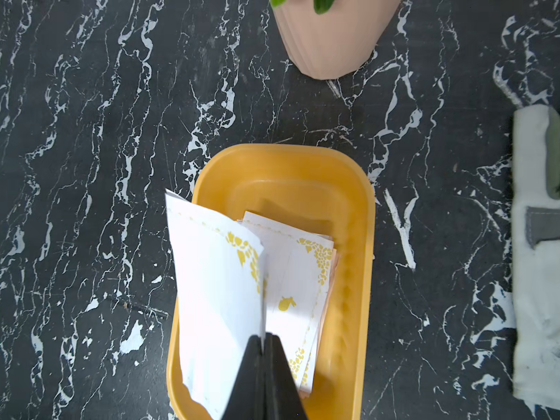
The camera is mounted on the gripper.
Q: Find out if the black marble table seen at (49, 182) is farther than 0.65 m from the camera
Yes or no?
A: no
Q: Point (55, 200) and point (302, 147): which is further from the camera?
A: Farther: point (55, 200)
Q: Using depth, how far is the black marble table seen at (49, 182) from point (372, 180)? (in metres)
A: Close to 0.440 m.
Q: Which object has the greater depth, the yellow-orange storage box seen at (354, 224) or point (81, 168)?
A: The farther one is point (81, 168).
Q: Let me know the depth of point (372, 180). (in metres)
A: The depth is 0.263 m.
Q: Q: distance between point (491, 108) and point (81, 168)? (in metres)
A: About 0.504 m, straight-line.
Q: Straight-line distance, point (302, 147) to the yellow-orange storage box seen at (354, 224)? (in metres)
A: Somewhere around 0.090 m.
